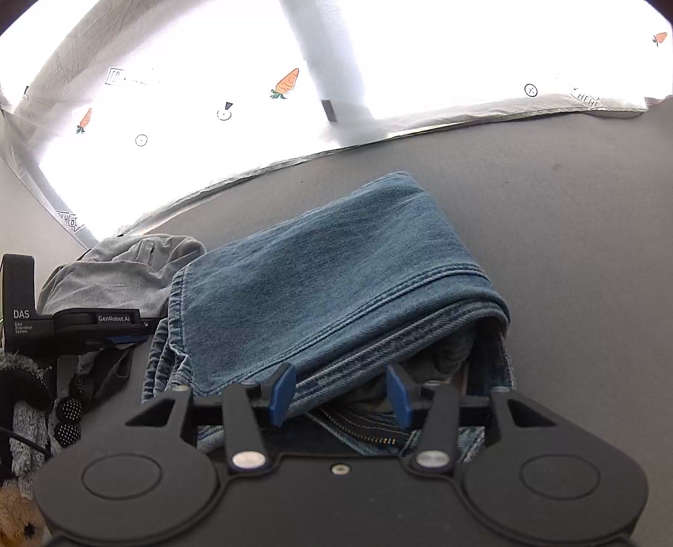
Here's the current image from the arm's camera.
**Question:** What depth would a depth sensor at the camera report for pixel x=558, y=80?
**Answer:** 40.7 centimeters

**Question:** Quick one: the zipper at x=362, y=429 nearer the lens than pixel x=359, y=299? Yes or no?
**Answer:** yes

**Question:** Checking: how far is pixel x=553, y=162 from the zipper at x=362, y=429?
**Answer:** 43.7 centimeters

